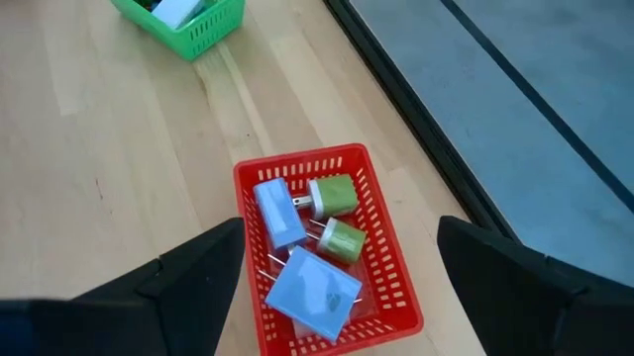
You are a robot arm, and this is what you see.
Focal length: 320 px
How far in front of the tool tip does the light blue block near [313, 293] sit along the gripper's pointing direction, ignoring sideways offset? 8.6 centimeters
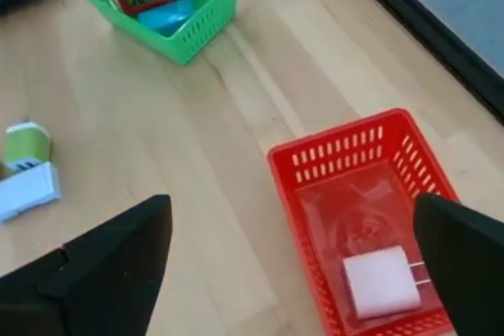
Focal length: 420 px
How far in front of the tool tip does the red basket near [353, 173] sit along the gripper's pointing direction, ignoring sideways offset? 22.9 centimeters
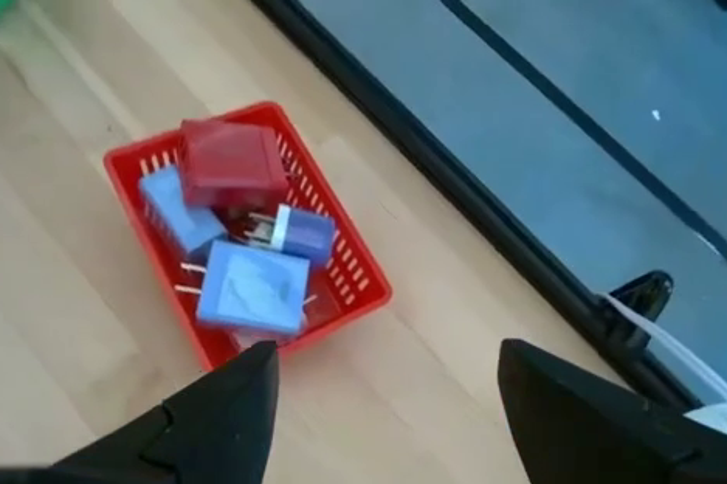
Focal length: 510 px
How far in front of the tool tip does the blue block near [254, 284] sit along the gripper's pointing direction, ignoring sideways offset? 16.2 centimeters
